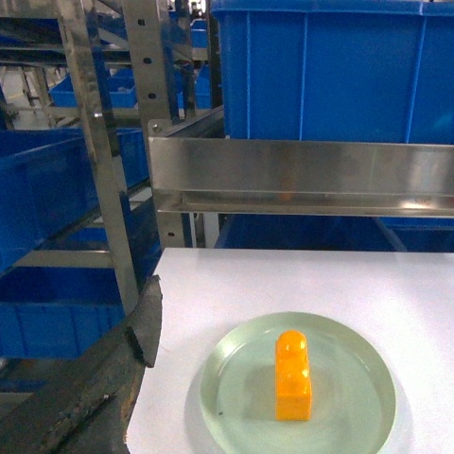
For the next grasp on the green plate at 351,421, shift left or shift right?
Right, that's it.

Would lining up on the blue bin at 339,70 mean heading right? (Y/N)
Y

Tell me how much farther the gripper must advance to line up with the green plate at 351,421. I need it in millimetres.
Looks like 131 millimetres.

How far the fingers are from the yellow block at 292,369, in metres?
roughly 0.244 metres

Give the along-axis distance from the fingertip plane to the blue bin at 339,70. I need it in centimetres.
About 41.2 centimetres.

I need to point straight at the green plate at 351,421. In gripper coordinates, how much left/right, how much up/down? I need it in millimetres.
Aligning the claw with the green plate at 351,421 in gripper coordinates takes 58 millimetres right and 249 millimetres down.

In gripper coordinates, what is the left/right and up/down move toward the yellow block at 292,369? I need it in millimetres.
It's 5 millimetres right and 196 millimetres down in the gripper's frame.

